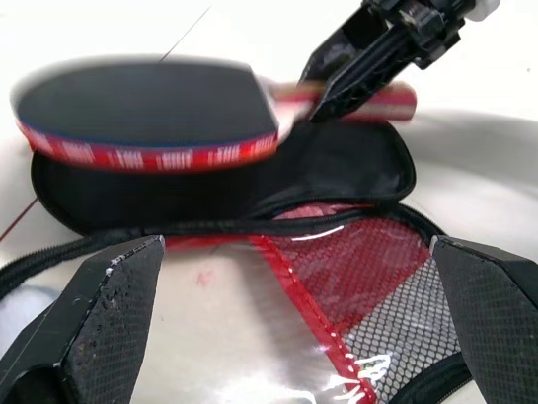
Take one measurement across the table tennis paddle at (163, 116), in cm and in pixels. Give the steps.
Real span ≈ 15.8 cm
Endpoints: (17, 116), (305, 116)
Span in the image = 305 - 17 = 288 px
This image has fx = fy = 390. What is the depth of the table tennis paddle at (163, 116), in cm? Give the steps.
Distance = focal length · real span / span in the image = 390 · 15.8 / 288 = 21.4 cm
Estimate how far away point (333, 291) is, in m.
0.225
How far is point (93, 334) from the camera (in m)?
0.063
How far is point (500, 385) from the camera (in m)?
0.073
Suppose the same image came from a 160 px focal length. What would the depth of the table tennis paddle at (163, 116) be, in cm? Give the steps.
Distance = focal length · real span / span in the image = 160 · 15.8 / 288 = 8.8 cm
